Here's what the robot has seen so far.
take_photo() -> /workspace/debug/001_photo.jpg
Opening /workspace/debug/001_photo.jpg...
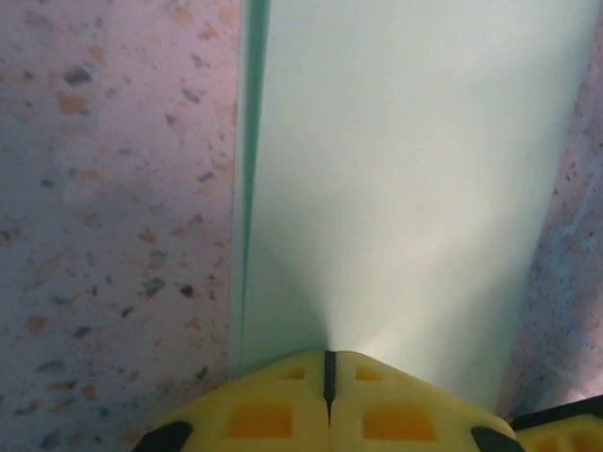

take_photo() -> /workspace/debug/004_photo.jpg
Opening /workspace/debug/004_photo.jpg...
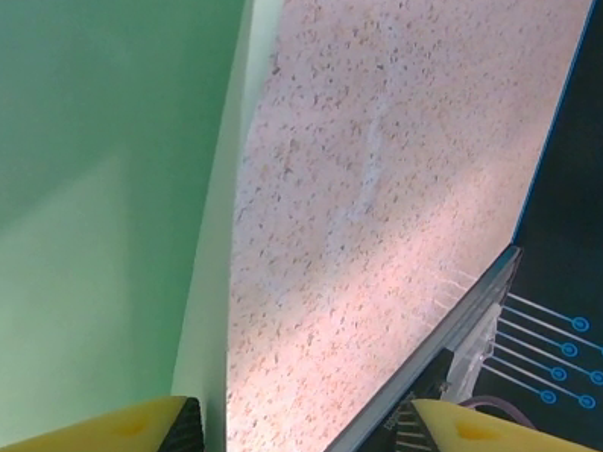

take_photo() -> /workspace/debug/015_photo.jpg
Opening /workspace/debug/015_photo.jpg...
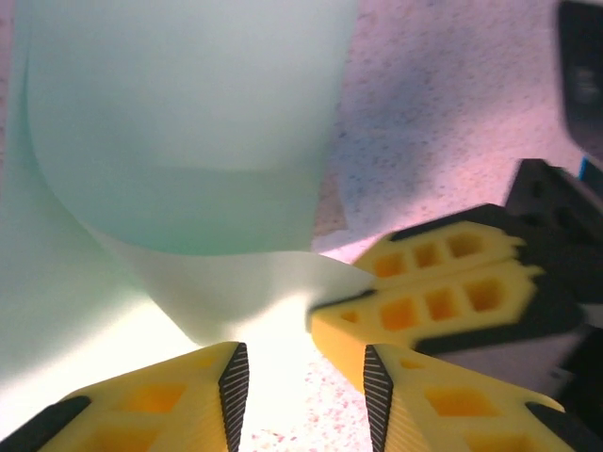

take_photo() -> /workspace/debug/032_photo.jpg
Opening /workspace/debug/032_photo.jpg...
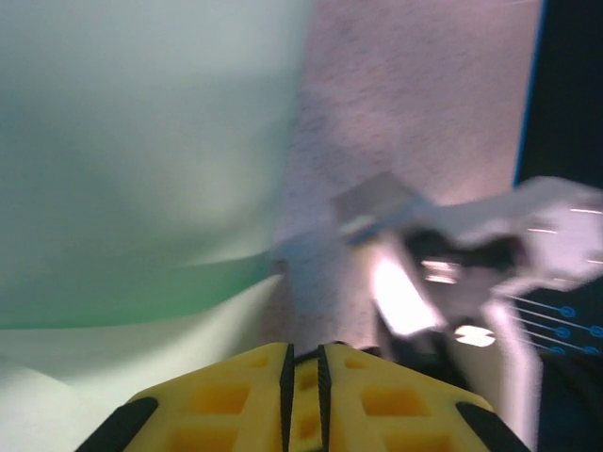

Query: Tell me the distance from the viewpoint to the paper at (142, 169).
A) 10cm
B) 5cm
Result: A)
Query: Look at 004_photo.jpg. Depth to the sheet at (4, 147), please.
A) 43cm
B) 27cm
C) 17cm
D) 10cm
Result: D)
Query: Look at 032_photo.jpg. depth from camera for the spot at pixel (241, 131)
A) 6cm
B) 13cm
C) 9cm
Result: B)
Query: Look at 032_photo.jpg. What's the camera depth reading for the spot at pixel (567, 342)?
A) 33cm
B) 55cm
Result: B)
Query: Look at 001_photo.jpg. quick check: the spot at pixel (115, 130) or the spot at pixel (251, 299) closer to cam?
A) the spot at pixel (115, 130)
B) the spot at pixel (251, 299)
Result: A)
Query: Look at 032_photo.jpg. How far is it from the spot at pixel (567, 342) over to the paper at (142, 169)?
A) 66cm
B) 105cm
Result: A)
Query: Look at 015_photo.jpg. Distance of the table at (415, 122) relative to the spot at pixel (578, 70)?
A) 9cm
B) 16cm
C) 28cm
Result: A)
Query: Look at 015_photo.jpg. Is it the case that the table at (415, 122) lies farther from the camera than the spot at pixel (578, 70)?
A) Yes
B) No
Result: A)
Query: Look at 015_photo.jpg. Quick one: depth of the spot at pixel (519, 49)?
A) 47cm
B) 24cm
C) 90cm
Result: B)
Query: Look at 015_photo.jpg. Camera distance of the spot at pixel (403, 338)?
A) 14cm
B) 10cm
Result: B)
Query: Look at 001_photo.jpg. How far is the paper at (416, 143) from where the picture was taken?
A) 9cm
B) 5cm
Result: A)
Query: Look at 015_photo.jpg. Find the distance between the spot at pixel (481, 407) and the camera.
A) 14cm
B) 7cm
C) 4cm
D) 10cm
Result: B)
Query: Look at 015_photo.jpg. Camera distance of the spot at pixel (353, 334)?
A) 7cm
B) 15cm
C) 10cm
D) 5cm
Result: C)
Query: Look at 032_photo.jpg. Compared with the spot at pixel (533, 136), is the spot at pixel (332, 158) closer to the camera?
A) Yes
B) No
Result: A)
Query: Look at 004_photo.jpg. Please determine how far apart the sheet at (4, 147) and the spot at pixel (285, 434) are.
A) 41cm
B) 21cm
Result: B)
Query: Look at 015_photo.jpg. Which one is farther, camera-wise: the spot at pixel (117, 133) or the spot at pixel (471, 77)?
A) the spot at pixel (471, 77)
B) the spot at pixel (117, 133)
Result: A)
